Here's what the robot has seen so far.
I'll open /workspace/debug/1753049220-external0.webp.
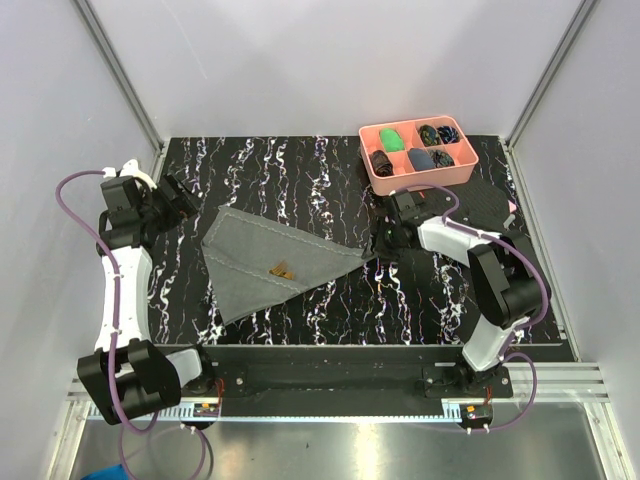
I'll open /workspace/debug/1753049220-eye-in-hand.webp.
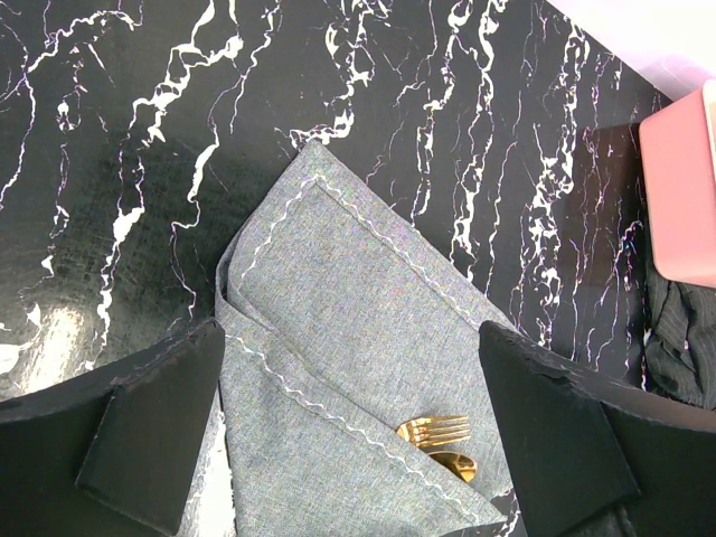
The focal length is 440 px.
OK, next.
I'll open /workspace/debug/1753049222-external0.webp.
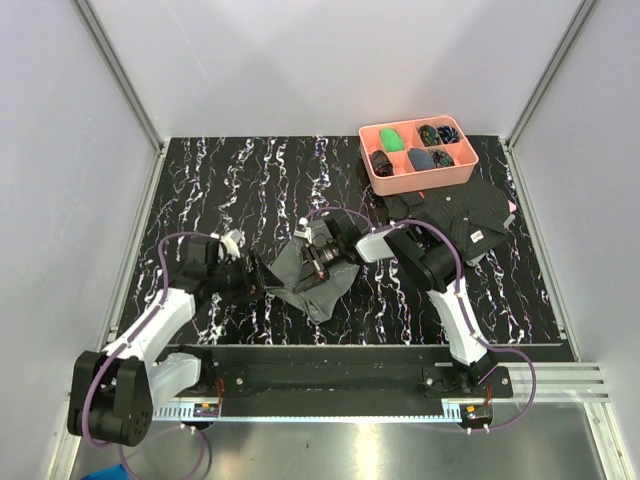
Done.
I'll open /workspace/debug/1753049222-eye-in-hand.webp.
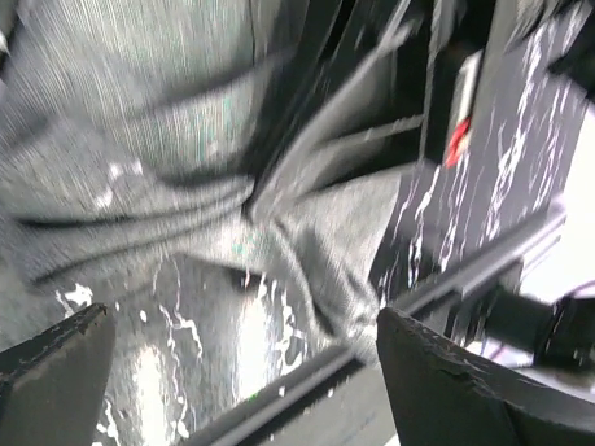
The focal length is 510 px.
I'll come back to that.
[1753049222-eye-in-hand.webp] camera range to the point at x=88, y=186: 16.0 cm
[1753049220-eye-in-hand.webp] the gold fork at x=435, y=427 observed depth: 40.2 cm
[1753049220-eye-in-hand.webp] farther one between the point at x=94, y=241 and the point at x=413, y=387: The point at x=413, y=387
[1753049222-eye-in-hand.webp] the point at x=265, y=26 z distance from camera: 21.9 cm
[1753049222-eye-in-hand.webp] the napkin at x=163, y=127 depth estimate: 18.7 cm
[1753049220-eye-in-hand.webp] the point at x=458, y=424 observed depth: 41.5 cm
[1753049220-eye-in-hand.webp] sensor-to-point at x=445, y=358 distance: 41.5 cm
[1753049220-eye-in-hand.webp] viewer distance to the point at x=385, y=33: 40.8 cm
